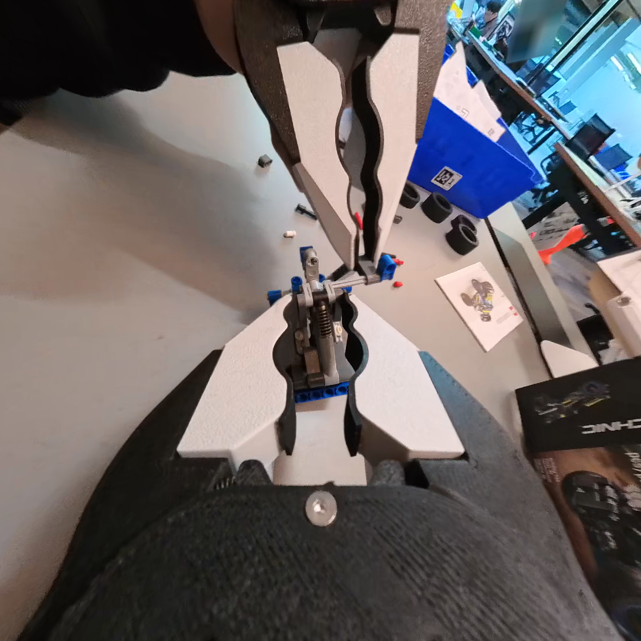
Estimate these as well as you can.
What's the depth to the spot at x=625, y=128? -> 404.3 centimetres
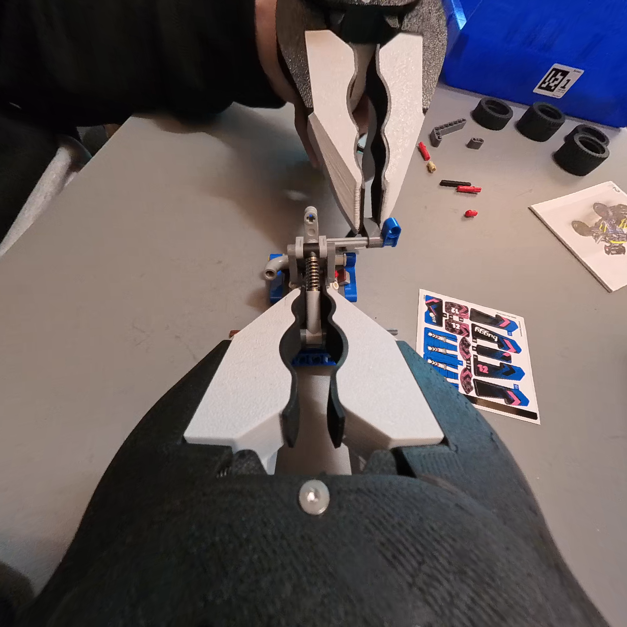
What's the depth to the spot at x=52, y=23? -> 20.3 centimetres
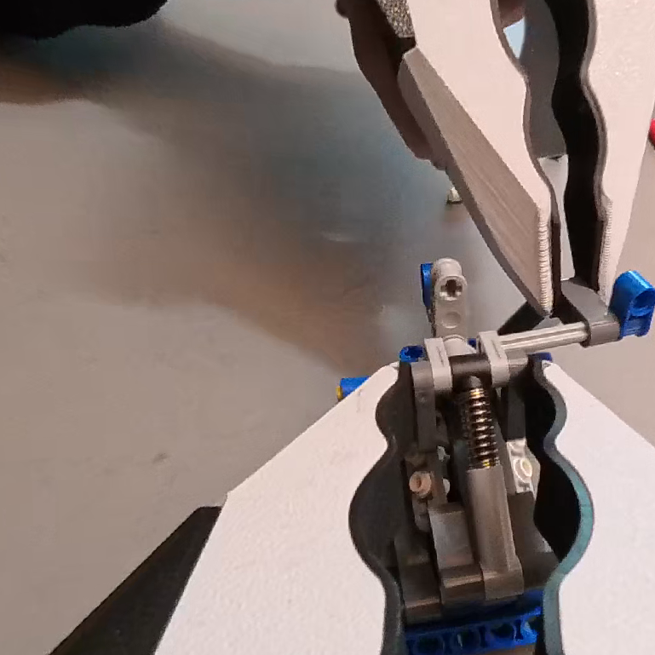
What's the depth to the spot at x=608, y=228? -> 15.4 centimetres
